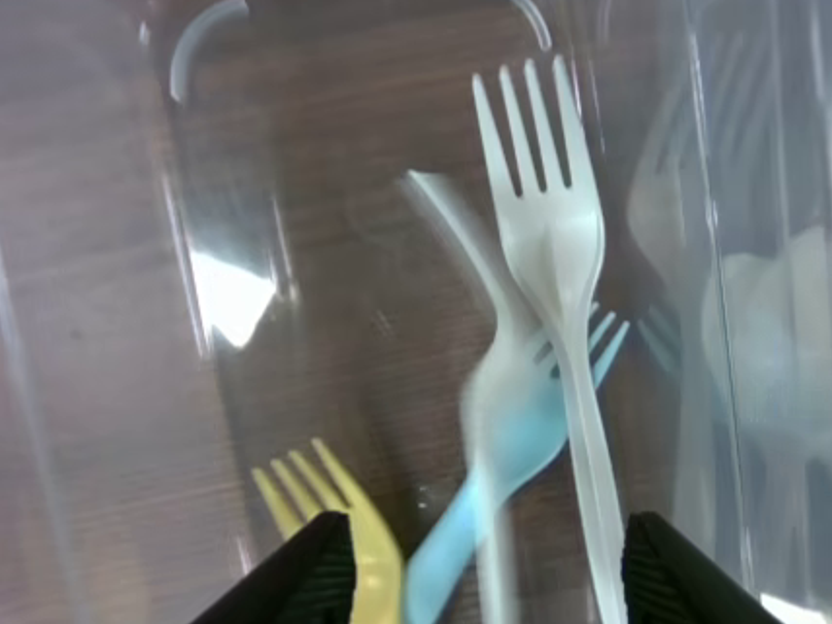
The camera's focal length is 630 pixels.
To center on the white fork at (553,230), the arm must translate right.
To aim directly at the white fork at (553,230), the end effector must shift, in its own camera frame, up.
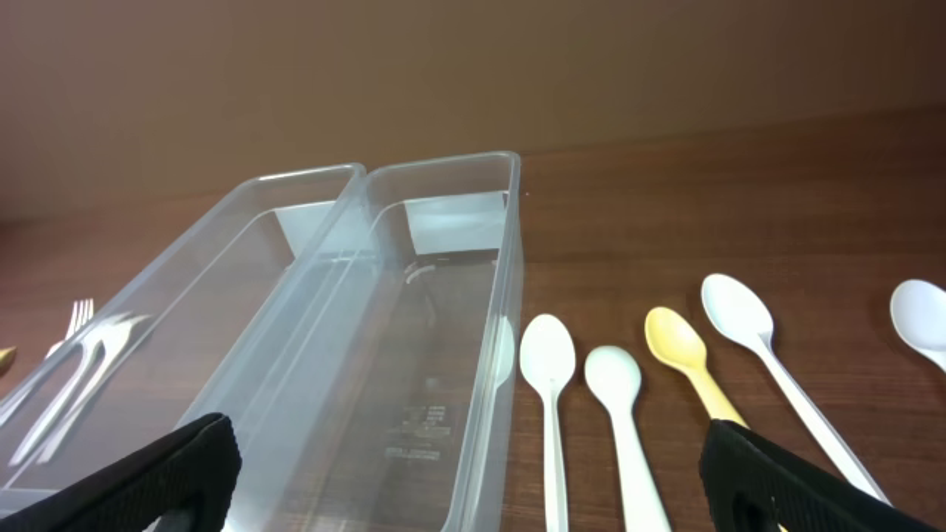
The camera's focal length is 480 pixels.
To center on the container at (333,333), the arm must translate left.
